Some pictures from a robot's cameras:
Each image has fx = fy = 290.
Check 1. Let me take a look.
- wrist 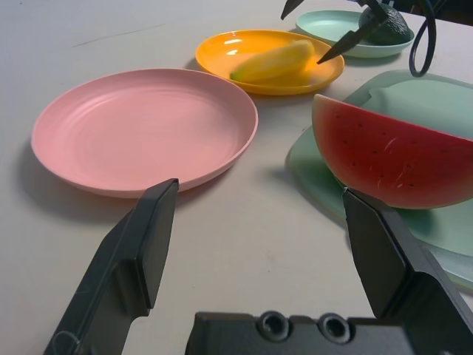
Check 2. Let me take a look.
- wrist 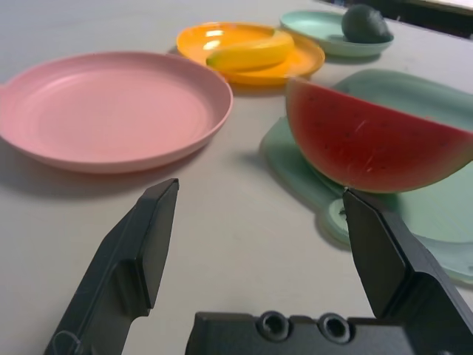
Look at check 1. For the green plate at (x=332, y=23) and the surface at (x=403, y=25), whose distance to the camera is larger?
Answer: green plate at (x=332, y=23)
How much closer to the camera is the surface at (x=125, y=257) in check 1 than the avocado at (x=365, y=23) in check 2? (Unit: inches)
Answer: 16.6
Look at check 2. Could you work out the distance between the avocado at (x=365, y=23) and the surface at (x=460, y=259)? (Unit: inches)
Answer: 17.9
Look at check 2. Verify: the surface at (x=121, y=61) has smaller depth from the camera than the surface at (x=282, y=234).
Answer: no
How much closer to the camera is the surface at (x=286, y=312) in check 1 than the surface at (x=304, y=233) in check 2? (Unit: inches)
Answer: 1.1
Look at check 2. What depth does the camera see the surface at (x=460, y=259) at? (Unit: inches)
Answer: 7.3
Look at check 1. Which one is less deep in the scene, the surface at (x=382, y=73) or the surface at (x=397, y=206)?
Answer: surface at (x=397, y=206)
